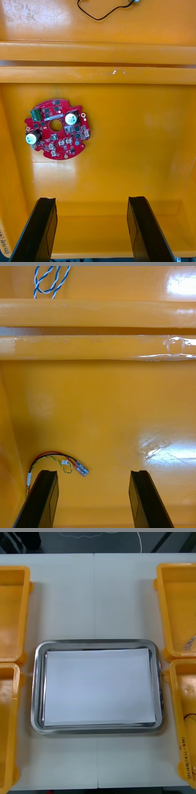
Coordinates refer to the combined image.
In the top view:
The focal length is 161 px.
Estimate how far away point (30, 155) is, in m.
0.262
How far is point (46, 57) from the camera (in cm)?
14.2
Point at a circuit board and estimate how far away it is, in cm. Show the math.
Position in the image: (56, 129)
Edge pixels: (26, 131), (89, 127)
Size in the image = sqrt((89 - 26)^2 + (131 - 127)^2) = 63 px
Real size: about 9.2 cm
Depth = focal length * real size / size in the image = 161 * 9.2 / 63 = 23.5 cm
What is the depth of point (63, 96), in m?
0.223
